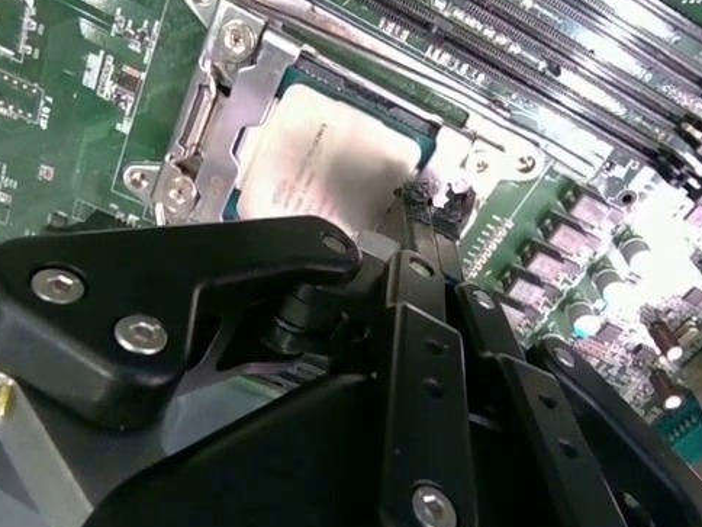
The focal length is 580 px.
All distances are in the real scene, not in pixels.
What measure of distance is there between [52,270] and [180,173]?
3.51 inches

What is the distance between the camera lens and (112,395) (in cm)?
6.7

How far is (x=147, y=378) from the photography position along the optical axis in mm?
68

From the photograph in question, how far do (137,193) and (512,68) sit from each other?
110mm

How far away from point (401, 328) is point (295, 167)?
0.249ft

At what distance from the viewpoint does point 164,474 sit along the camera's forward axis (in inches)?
2.41

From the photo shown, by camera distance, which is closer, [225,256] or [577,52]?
[225,256]

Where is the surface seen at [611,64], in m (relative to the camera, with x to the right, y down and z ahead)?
(0.065, -0.049, 0.140)

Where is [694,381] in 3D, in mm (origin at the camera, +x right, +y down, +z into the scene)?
(114, 39, 186)

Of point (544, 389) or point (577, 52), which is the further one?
point (577, 52)

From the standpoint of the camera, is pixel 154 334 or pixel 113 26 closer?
pixel 154 334

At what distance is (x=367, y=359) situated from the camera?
9.5 centimetres

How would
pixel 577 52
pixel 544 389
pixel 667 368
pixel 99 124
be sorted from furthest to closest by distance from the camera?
1. pixel 667 368
2. pixel 99 124
3. pixel 577 52
4. pixel 544 389

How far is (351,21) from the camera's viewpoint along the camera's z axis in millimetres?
139

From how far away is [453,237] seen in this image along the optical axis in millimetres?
149

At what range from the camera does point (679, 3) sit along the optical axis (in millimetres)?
125

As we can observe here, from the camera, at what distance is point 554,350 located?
118mm

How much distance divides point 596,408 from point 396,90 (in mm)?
90

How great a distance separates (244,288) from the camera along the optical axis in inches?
3.70

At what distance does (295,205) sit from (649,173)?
9.8cm

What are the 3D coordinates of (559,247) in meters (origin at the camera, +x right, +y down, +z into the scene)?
(0.060, -0.005, 0.163)

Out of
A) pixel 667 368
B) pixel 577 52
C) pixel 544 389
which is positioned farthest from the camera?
pixel 667 368

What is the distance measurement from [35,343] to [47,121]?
11.5 centimetres
